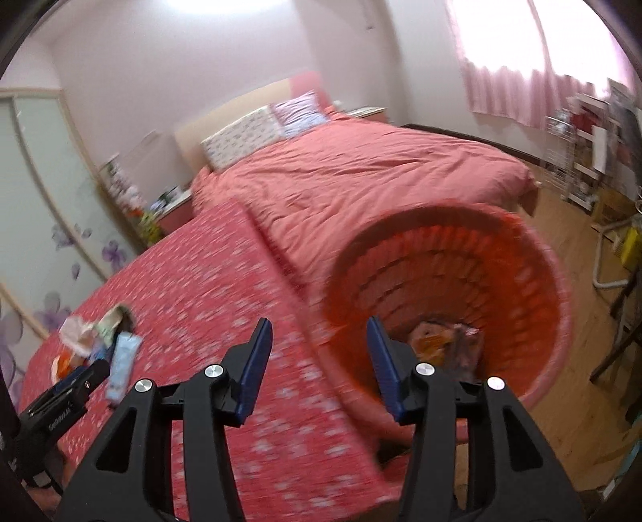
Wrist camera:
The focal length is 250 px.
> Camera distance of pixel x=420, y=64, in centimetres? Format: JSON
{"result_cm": 185.8}
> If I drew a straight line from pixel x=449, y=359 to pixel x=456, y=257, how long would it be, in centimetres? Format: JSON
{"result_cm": 15.9}
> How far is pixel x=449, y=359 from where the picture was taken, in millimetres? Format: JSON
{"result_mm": 329}
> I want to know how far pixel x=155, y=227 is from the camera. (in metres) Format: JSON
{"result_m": 1.856}
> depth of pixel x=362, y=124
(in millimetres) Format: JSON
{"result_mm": 1589}
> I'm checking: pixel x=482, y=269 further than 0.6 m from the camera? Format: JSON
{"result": false}
